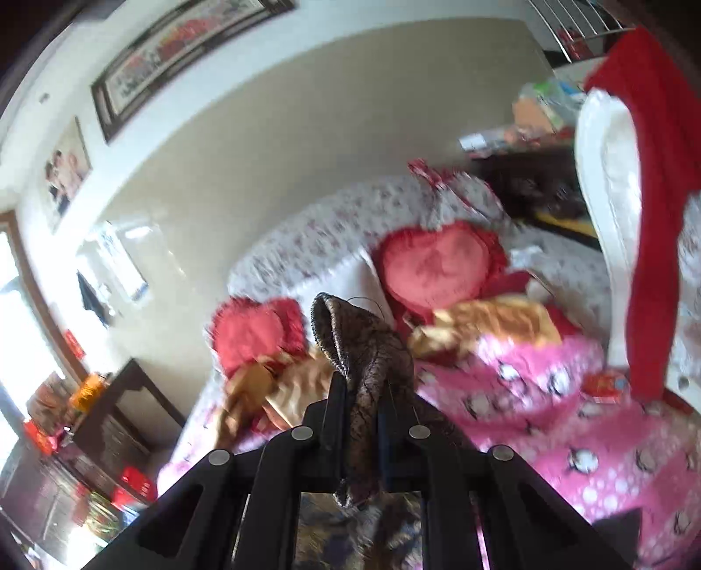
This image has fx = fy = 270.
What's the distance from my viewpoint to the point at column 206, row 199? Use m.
1.130 meters
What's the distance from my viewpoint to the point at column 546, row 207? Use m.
0.793 meters
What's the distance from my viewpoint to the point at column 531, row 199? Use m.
0.851 meters
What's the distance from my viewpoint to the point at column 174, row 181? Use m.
1.067 meters
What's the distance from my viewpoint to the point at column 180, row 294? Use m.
1.309 meters
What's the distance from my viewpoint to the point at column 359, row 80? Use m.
0.958 meters
